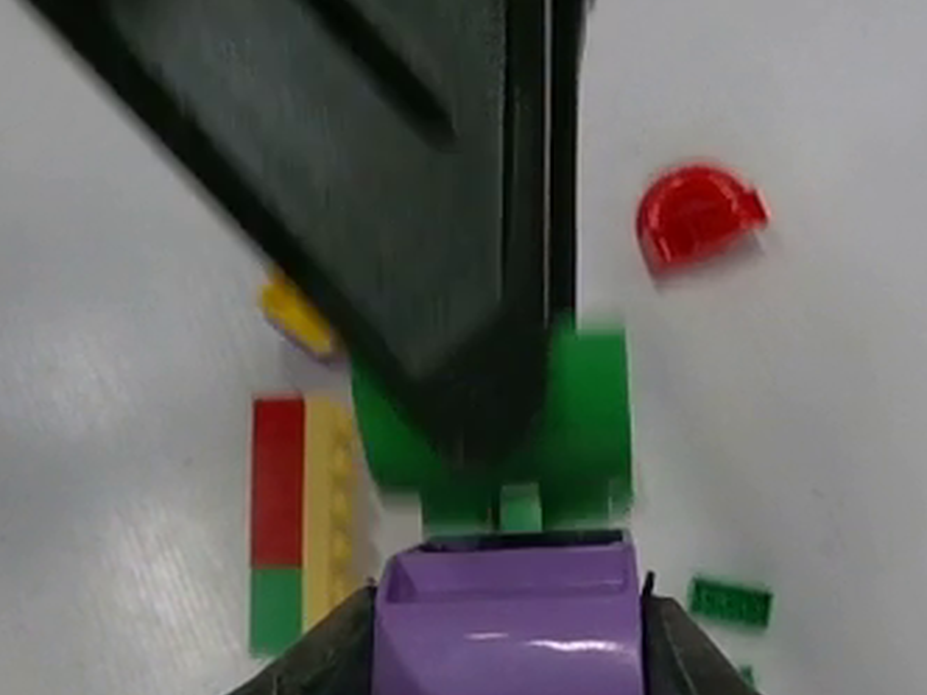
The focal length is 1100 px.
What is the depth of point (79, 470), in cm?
43.1
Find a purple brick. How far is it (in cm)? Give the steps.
Pixel: (506, 632)
Edge pixels: (376, 652), (644, 646)
Span in pixels = sqrt((644 - 376)^2 + (652 - 646)^2) = 268 px
Actual span ≈ 3.1 cm
Distance from the camera = focal length * actual span / span in pixels = 1100 * 3.1 / 268 = 12.7 cm
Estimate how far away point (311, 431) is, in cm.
40.6
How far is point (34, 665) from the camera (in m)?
0.418
